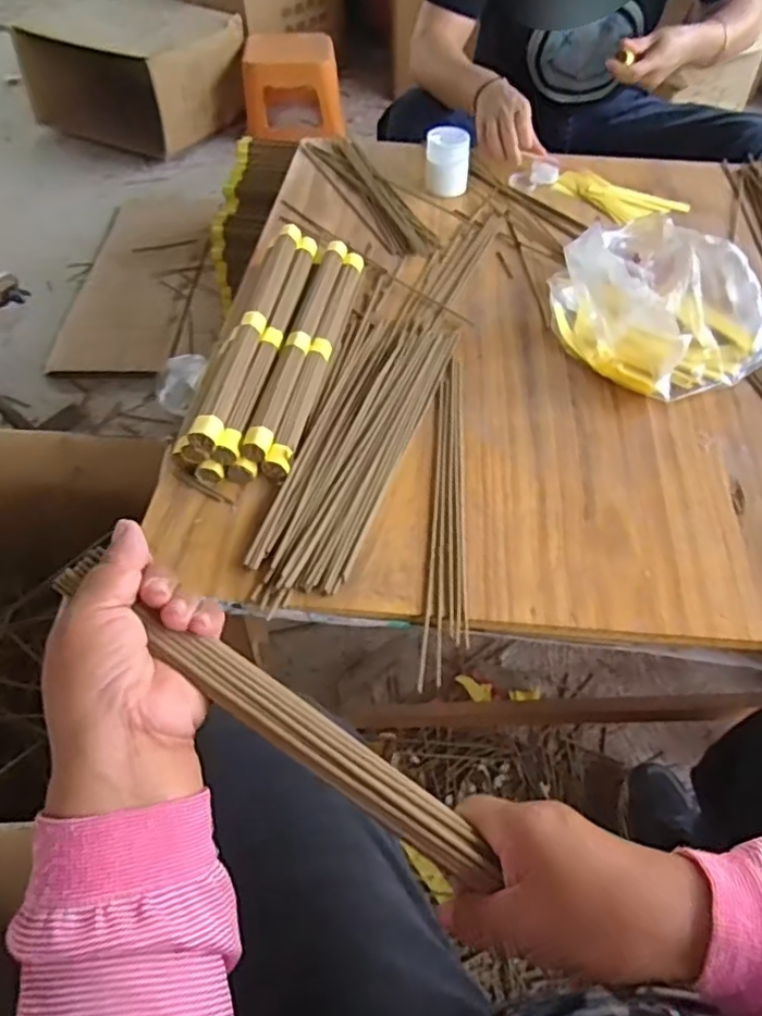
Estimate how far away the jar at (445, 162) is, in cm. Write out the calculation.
Opposite edges: (448, 125), (448, 198)
Physical size ≈ 9.6 cm
Size in the image = 198 − 125 = 73 px
Focal length ≈ 660 px
Depth = focal length × physical size / size in the image = 660 × 9.6 / 73 = 86.8 cm
